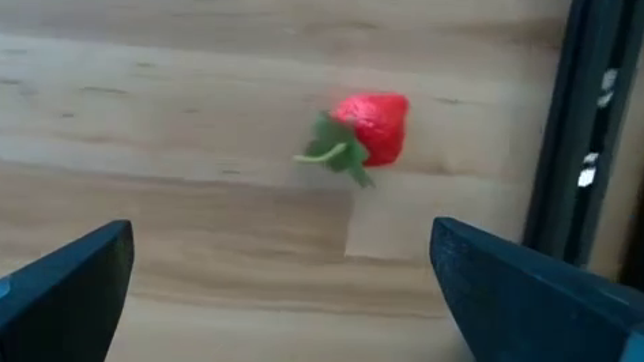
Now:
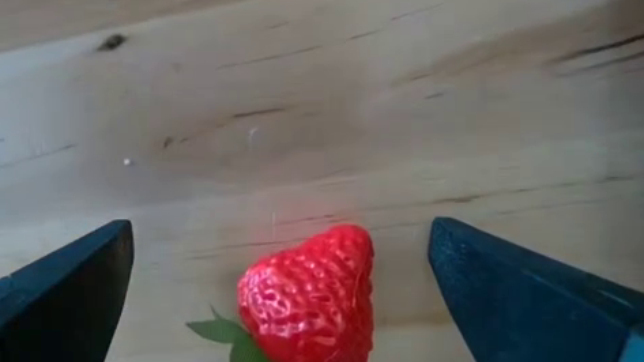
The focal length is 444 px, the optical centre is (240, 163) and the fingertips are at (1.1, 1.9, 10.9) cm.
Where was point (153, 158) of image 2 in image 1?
[306, 33]
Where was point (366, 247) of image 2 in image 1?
[406, 107]
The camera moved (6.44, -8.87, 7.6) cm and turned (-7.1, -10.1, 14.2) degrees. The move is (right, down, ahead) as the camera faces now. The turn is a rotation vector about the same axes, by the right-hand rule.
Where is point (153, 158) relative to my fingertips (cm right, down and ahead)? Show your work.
Match in image 1: (306, 33)
Lens distortion: small
Corrected for the turn = (306, 33) rotated by (7.1, 10.1, -14.2) degrees = (349, -59)
Shift in y = -59 - 158 = -217 px
Pixels from centre = -59 - 163 = -222 px
Depth = (focal length * move down - pixels from centre * move ahead) / shift = (444 * (-8.87) - (-222) * 7.6) / (-217) = (-3938.28 - (-1687.2)) / (-217) = -2251.08 / (-217) = 10.4 cm
Right of the camera = (x - centre x) * depth / focal length = (153 - 240) * 10.4 / 444 = -2.0 cm
Down from the camera = (y - centre y) * depth / focal length = (158 - 163) * 10.4 / 444 = -0.1 cm
From the fingertips = (right, down, depth) - fingertips = (-2.0, -0.1, 10.4) - (1.1, 1.9, 10.9) = (-3.1, -2.0, -0.5) cm
Between the fingers? no
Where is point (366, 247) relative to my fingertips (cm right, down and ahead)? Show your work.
Match in image 1: (406, 107)
Lens distortion: small
Corrected for the turn = (406, 107) rotated by (7.1, 10.1, -14.2) degrees = (480, -12)
Shift in y = -12 - 247 = -259 px
Pixels from centre = -12 - 163 = -175 px
Depth = (focal length * move down - pixels from centre * move ahead) / shift = (444 * (-8.87) - (-175) * 7.6) / (-259) = (-3938.28 - (-1330)) / (-259) = -2608.28 / (-259) = 10.1 cm
Right of the camera = (x - centre x) * depth / focal length = (366 - 240) * 10.1 / 444 = 2.9 cm
Down from the camera = (y - centre y) * depth / focal length = (247 - 163) * 10.1 / 444 = 1.9 cm
From the fingertips = (right, down, depth) - fingertips = (2.9, 1.9, 10.1) - (1.1, 1.9, 10.9) = (1.8, 0.0, -0.8) cm
Between the fingers? yes
